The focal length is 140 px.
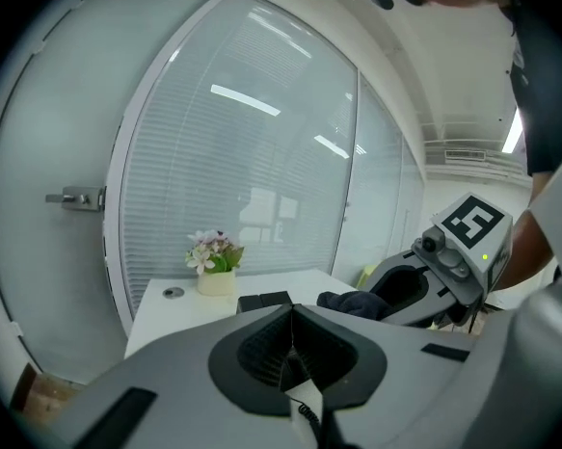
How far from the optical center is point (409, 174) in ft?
4.906

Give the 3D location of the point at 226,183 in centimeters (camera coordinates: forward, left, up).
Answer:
(51.1, 20.0, 15.0)

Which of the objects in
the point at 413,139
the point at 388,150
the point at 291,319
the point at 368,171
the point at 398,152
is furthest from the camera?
the point at 413,139

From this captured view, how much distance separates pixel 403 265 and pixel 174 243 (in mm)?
602

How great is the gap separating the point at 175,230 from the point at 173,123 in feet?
1.194

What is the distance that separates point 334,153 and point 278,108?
382 mm

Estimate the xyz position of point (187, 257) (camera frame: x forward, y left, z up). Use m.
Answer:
(0.343, 0.246, -0.084)

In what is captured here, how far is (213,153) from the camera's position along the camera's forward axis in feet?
1.546

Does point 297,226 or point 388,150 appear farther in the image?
point 388,150

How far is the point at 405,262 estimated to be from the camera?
0.457 ft

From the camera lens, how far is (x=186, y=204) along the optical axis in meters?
0.454

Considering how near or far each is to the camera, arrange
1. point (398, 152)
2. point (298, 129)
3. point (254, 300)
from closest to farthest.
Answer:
point (254, 300) < point (298, 129) < point (398, 152)

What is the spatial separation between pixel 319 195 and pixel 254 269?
0.489 m

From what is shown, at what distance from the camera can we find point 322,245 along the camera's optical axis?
0.804 metres

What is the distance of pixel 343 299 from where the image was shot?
12.9cm

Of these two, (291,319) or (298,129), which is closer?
(291,319)

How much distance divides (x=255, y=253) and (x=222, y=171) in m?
0.353

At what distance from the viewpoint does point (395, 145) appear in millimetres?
1188

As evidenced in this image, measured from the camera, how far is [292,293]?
19.53 inches

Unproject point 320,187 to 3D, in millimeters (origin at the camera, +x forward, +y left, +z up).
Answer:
(733, -204, 196)

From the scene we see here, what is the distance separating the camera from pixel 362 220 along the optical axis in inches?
38.19

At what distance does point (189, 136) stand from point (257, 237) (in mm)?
456
